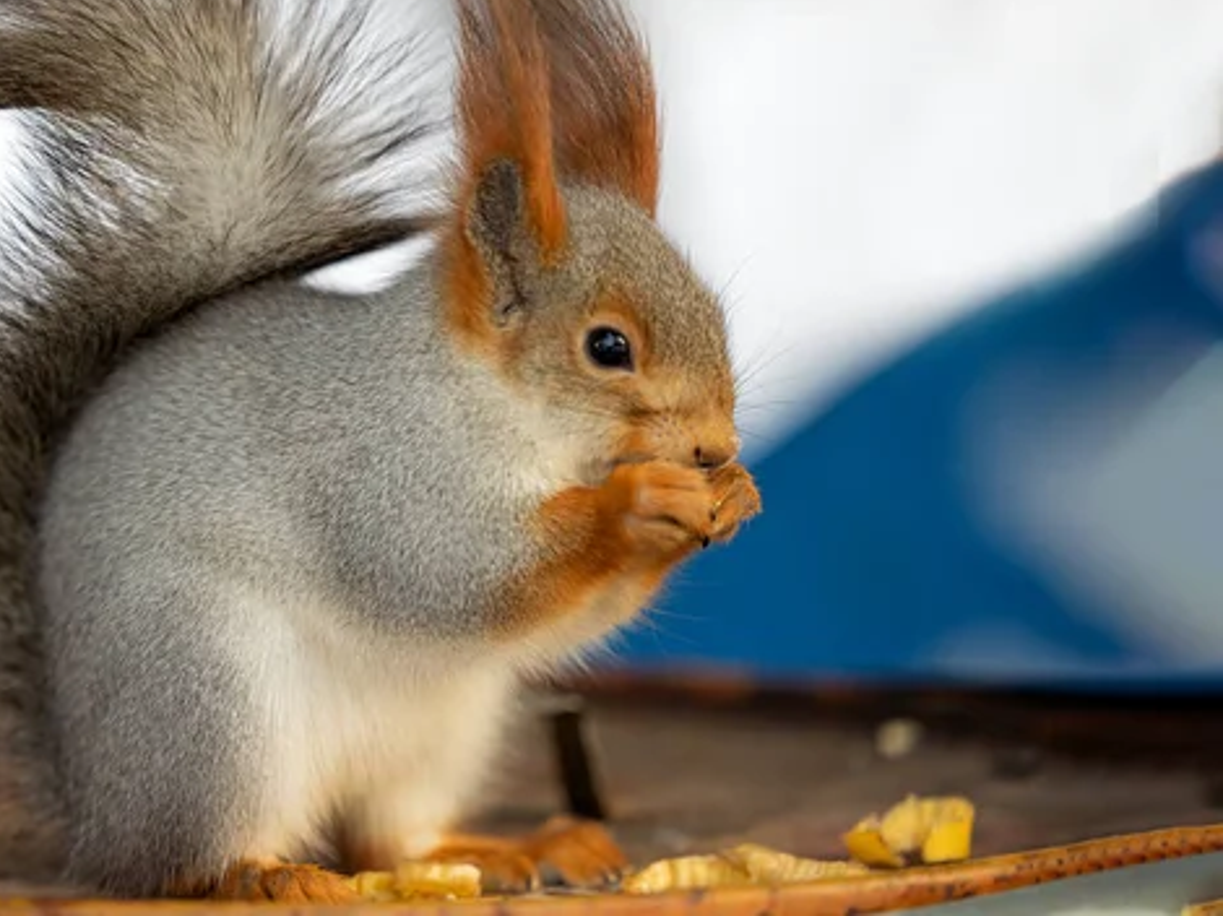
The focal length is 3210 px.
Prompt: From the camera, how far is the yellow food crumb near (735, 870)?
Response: 21.4 inches

